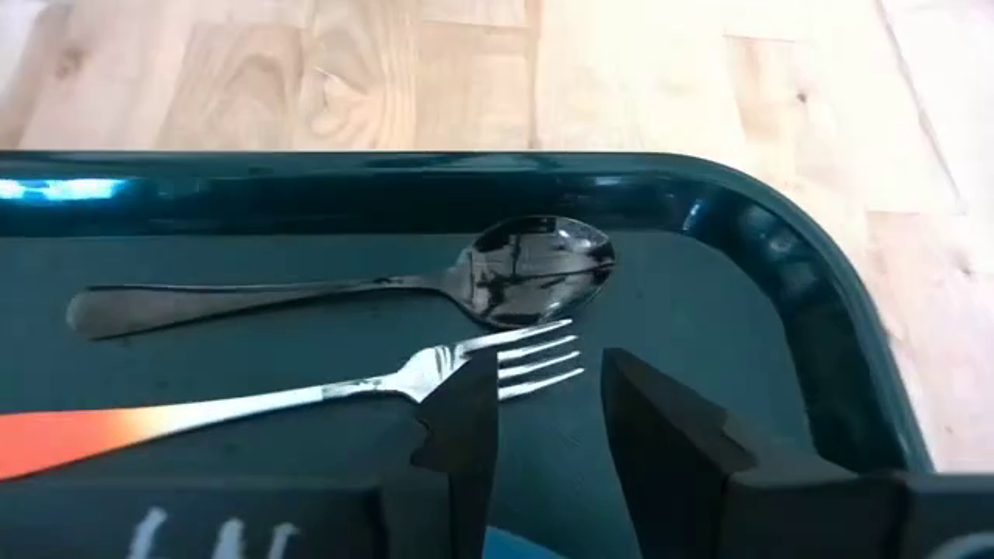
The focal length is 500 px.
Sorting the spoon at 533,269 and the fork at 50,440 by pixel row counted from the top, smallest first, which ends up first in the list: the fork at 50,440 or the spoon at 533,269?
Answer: The spoon.
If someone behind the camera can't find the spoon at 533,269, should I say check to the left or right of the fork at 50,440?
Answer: Right.
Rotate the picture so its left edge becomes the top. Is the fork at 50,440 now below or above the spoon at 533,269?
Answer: Above.
